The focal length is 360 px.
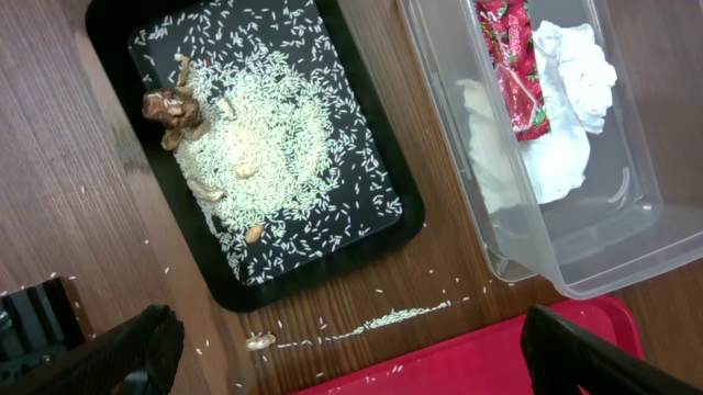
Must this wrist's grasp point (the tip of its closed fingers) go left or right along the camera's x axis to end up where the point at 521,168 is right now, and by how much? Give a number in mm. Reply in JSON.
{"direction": "right", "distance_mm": 115}

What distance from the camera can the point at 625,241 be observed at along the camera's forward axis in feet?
1.129

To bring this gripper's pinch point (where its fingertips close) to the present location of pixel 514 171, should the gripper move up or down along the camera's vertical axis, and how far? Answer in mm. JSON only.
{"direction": "up", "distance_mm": 52}

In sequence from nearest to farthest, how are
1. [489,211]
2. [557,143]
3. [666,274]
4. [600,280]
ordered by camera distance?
1. [600,280]
2. [557,143]
3. [489,211]
4. [666,274]

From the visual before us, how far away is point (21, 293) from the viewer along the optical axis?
0.297m

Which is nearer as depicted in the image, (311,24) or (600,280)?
(600,280)

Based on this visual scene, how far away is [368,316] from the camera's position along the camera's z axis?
337mm

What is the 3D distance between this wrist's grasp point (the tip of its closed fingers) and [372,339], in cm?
26.5

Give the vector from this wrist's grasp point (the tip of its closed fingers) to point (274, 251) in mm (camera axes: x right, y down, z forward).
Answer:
(-70, 15, 229)

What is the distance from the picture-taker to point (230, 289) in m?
0.318

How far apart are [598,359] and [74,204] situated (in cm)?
37.9

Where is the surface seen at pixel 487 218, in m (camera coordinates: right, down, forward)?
(0.128, 0.019, 0.338)

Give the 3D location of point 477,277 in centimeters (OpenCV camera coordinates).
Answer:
(12.2, 7.6, 34.6)

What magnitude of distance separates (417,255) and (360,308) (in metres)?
0.074

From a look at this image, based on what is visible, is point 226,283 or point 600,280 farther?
point 226,283

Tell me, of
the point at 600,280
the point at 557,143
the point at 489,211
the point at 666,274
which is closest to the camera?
the point at 600,280

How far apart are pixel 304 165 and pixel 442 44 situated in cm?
16.4

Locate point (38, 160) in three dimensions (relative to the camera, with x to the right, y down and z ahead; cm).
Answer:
(-27.1, -3.3, 30.5)

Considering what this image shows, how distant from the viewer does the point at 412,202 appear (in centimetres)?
33.1

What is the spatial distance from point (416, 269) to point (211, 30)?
287 millimetres

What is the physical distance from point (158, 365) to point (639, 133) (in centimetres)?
44.0

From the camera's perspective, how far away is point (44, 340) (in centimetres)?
29.7

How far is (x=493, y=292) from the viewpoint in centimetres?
34.9

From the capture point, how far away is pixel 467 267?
1.131 feet

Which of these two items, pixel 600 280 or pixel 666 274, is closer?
pixel 600 280

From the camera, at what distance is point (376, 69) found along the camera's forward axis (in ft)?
1.080

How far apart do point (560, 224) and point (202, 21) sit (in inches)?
15.17
